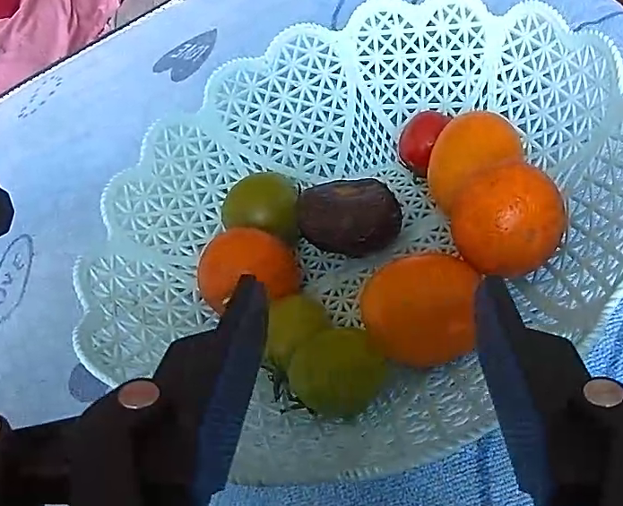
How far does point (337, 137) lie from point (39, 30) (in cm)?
161.8

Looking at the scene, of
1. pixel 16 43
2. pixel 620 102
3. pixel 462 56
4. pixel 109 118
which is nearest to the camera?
pixel 620 102

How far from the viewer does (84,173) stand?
0.38 metres

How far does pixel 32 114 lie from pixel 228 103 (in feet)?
1.12

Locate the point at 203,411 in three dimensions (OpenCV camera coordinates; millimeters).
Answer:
(-17, 25, 84)

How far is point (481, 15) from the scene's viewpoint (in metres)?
0.22

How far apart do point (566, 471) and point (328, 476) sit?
63mm

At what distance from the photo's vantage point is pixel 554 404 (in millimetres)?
77

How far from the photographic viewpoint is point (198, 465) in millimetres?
75

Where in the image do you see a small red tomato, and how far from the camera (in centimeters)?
(419, 139), 22.5 centimeters

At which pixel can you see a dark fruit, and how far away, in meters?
(350,218), 0.205 meters

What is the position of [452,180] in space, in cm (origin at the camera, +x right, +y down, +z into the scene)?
(5.1, -2.6, 19.5)

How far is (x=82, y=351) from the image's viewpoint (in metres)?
0.17

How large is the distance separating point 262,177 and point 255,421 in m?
0.11

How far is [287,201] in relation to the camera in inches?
8.93

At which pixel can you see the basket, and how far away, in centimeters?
(418,49), 24.3 centimeters

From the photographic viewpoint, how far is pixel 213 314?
0.22 meters

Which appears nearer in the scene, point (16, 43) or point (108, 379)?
point (108, 379)

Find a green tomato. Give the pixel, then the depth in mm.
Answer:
[337,372], 165 mm

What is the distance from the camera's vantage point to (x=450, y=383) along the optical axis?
159 millimetres

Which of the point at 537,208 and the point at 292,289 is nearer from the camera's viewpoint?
the point at 537,208
